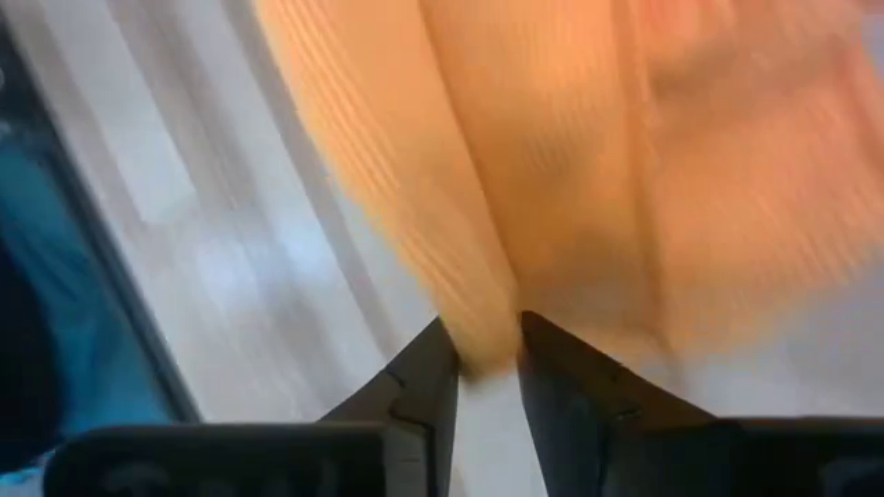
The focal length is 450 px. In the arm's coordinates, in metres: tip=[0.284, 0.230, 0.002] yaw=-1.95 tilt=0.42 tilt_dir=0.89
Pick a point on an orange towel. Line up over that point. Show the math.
Orange towel: pixel (602, 156)
Going straight down, the gripper lands at: (507, 305)
Offset right in the image ≈ 0.022 m
Offset up in the image ≈ 0.040 m
Image right, in the arm's axes = (cos(yaw), sin(yaw)) = (cos(-1.95), sin(-1.95)) = (-0.370, -0.929)
Image up, in the arm's axes = (-sin(yaw), cos(yaw)) = (0.929, -0.370)
Move = offset right · image right + offset up · image up = 0.022 · (-0.370, -0.929) + 0.040 · (0.929, -0.370) = (0.029, -0.035) m
New position = tip + move = (0.284, 0.230) + (0.029, -0.035) = (0.313, 0.195) m
Length of the move = √(0.029² + (-0.035)²) = 0.045 m
Lined up before moving (within 0.02 m)? 0.045 ≥ 0.02, so no
